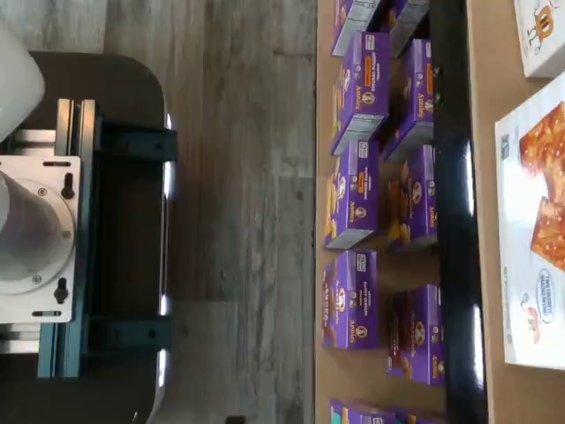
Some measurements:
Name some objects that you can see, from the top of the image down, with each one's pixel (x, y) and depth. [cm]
1. white pizza box: [540, 23], 31.8 cm
2. purple snack box: [361, 89], 81.6 cm
3. purple snack box: [415, 128], 85.0 cm
4. white pizza box: [530, 140], 28.2 cm
5. purple snack box: [352, 188], 78.2 cm
6. purple snack box: [412, 197], 85.0 cm
7. purple snack box: [350, 281], 75.6 cm
8. purple snack box: [416, 329], 79.9 cm

